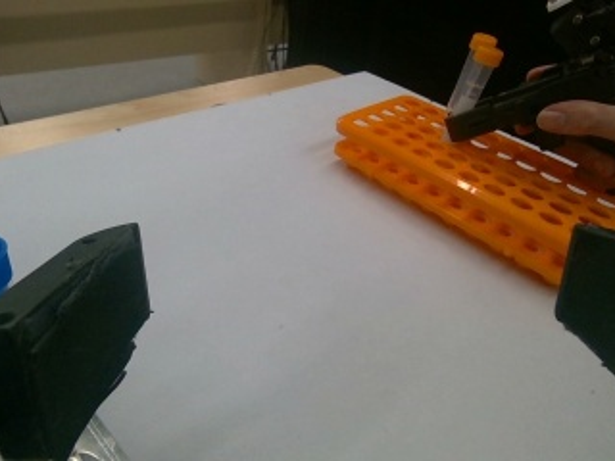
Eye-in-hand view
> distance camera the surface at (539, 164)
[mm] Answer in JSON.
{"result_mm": 366}
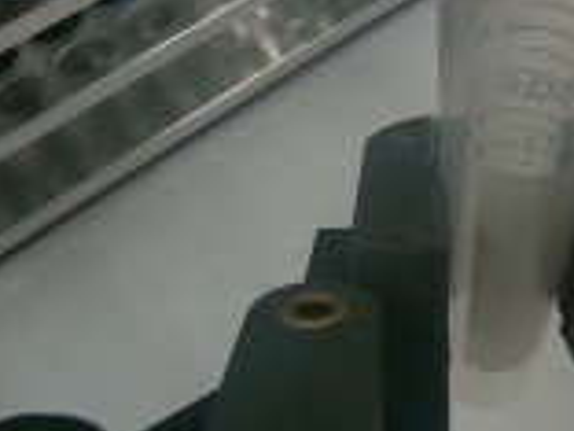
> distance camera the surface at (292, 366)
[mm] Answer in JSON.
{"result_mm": 68}
